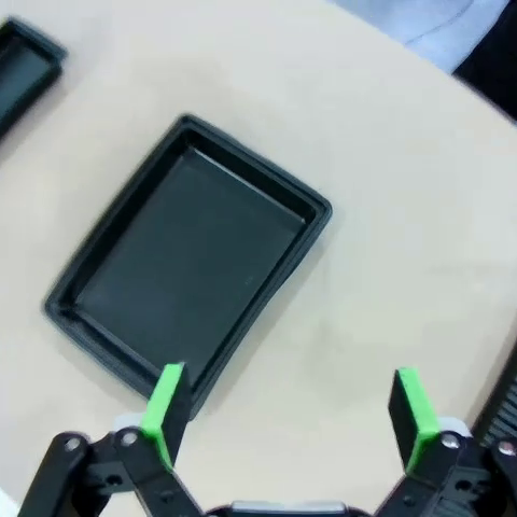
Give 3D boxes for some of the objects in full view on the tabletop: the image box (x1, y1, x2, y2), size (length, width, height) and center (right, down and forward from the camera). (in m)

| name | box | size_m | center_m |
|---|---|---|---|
| black plastic tray | [45, 115, 332, 415] | [0.188, 0.139, 0.029] | [-0.054, 0.002, 0.282] |

